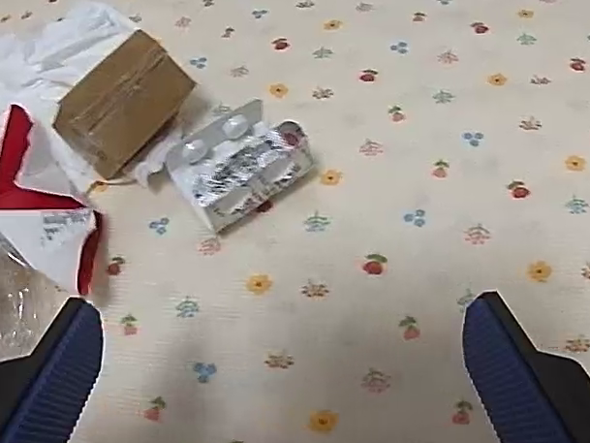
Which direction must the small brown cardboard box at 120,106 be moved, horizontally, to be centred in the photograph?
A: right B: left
A
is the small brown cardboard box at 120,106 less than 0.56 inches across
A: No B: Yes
A
